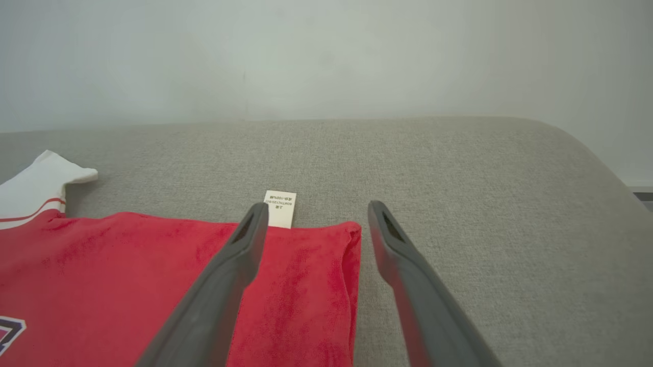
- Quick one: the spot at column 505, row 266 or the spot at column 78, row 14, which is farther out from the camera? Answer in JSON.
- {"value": "spot at column 78, row 14"}
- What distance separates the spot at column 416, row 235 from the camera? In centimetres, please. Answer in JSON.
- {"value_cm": 20}
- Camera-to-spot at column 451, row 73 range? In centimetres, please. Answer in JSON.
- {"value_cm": 40}
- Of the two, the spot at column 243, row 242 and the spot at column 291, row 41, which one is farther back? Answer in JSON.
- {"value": "spot at column 291, row 41"}
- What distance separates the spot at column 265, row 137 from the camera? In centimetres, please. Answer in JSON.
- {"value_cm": 30}
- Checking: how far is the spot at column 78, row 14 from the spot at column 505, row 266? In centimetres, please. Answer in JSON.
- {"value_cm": 65}
